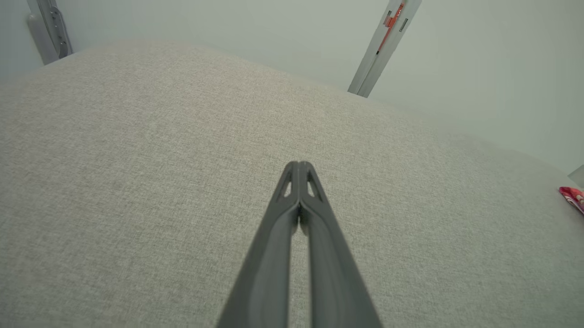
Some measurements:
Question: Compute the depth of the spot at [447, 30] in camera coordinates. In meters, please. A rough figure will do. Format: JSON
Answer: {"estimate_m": 0.60}

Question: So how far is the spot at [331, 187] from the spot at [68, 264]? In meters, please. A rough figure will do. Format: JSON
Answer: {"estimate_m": 0.21}

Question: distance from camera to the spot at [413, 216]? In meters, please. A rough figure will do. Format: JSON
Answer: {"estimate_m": 0.23}

